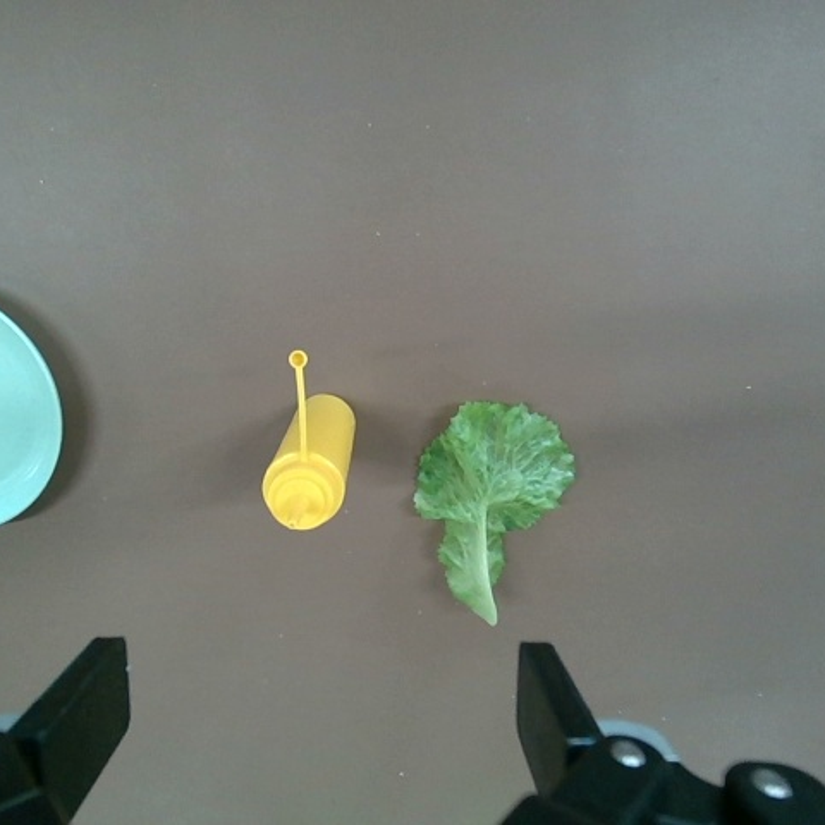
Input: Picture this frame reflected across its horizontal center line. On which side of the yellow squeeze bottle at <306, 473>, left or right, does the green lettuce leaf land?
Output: right
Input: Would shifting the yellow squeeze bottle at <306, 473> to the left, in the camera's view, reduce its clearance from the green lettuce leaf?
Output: no
